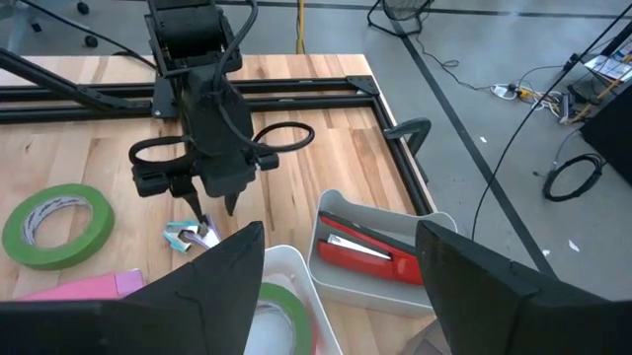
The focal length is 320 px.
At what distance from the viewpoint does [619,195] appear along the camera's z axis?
5.941 feet

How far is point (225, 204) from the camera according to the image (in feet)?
1.547

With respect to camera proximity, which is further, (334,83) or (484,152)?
(484,152)

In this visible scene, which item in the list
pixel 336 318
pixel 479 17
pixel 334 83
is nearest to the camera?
pixel 336 318

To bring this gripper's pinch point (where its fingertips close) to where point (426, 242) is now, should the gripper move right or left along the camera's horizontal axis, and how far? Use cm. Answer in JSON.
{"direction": "right", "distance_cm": 2.4}

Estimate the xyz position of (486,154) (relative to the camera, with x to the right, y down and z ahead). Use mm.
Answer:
(1012, -145, 1866)

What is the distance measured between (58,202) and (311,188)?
1.222 feet

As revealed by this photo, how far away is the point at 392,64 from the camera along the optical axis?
7.474 ft

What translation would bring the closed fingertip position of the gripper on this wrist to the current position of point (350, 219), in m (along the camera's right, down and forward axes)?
(0.045, 0.043, 0.379)

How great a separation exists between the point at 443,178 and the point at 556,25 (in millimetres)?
2471

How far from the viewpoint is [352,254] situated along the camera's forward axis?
1.453 feet

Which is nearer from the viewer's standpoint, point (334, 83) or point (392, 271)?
point (392, 271)

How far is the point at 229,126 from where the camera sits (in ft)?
1.005

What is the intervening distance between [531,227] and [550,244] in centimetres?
10.9

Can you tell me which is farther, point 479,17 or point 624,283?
point 479,17

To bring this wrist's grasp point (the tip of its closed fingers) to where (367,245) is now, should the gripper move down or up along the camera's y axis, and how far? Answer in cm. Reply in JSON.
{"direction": "down", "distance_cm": 7.3}

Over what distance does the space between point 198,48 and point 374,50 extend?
225.0cm

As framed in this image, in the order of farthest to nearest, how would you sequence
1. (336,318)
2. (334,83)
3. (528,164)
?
(528,164) > (334,83) > (336,318)

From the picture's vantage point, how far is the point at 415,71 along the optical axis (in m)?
2.264

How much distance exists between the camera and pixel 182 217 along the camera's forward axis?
481 mm

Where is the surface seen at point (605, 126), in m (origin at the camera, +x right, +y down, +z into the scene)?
(1.765, -0.317, 1.913)

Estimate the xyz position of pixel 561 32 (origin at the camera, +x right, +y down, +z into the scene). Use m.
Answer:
(2.267, -1.348, 2.896)

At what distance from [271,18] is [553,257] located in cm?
233.4

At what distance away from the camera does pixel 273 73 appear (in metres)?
0.694

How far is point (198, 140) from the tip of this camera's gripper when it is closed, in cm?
23.5

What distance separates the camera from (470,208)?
5.321ft

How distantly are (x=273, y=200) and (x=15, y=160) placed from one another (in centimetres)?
40.8
